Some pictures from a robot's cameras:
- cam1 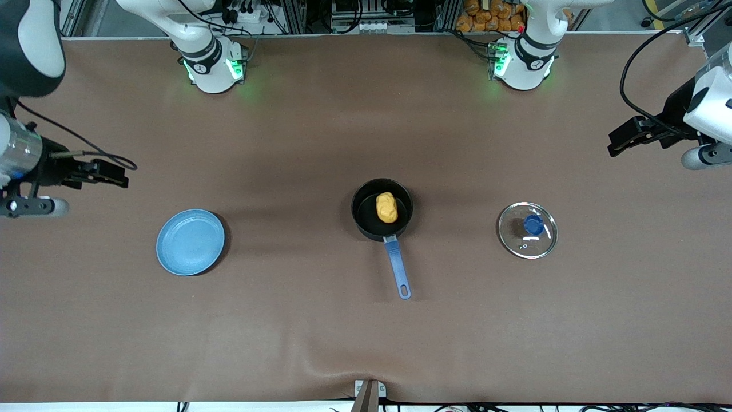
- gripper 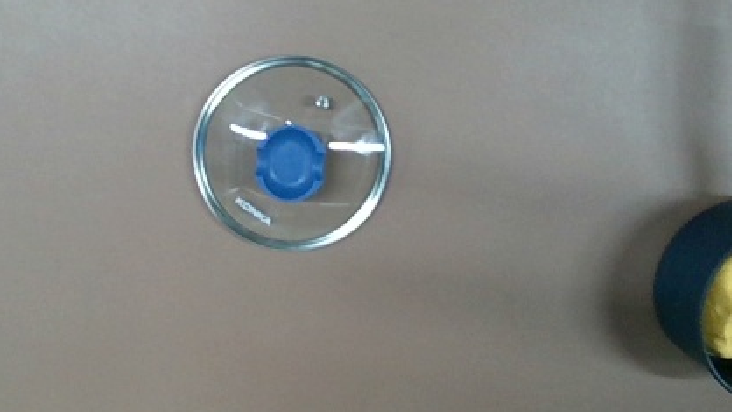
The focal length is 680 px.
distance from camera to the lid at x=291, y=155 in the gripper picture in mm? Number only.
549
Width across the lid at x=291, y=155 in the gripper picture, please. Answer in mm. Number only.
173
